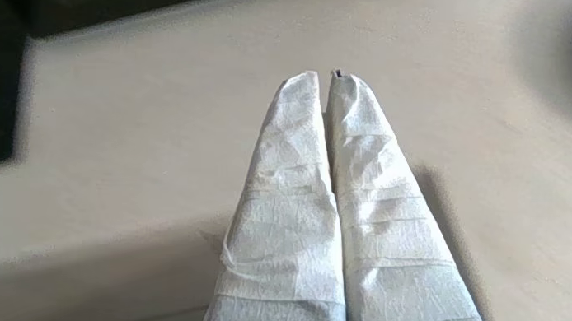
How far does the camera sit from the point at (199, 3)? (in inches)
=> 21.6 inches
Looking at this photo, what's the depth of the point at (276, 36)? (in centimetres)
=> 55.3 centimetres
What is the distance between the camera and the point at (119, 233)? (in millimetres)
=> 480 millimetres
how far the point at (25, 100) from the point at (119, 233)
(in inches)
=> 8.2 inches
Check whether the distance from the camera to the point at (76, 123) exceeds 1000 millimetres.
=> No
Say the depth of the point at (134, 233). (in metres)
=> 0.477 metres
